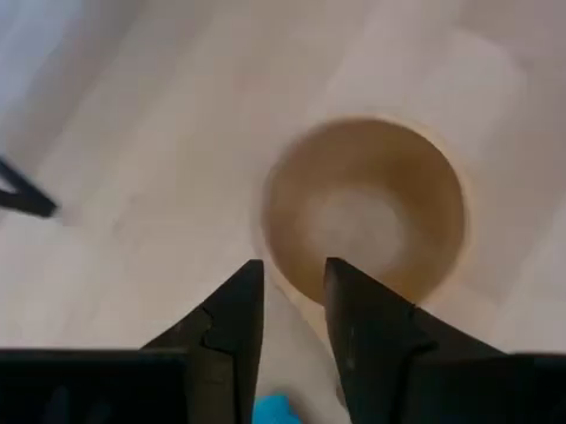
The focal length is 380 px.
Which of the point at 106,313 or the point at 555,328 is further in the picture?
the point at 106,313

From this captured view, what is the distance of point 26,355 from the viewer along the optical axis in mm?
34

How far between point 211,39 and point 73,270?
0.176 metres

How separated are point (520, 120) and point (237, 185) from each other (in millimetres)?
165

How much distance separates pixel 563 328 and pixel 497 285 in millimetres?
35

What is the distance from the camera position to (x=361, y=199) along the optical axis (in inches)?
8.42

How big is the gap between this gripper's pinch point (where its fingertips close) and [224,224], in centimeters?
12.5

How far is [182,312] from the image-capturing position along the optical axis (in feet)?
0.721

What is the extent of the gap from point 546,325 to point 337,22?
0.687ft

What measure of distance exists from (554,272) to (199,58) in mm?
242

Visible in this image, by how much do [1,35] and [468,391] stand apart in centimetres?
36.3

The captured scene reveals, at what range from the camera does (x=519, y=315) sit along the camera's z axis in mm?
204

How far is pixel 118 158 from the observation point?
0.799 ft

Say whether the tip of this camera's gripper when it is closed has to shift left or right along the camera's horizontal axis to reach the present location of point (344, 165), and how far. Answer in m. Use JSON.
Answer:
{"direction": "right", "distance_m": 0.029}

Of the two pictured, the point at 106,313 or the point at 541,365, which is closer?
the point at 541,365

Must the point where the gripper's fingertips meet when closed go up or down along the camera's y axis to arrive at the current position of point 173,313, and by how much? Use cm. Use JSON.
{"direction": "down", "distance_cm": 4.0}

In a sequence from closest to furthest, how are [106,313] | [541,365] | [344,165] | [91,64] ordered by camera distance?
[541,365], [344,165], [106,313], [91,64]

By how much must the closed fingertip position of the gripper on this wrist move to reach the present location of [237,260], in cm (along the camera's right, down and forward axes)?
(-2.9, 0.8, 11.3)

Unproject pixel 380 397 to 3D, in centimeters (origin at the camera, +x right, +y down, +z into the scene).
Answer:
(1.8, 3.4, 7.1)

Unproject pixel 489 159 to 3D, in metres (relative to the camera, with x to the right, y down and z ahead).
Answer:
(0.115, -0.029, 0.221)

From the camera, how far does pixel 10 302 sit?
0.230m

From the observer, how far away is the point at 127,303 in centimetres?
22.3

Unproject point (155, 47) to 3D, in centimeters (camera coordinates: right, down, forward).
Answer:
(-8.9, -11.4, 25.8)

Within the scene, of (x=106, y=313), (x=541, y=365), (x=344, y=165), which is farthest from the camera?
(x=106, y=313)

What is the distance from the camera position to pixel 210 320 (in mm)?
68

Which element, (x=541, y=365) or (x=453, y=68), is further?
(x=453, y=68)

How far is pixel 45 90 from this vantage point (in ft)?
0.853
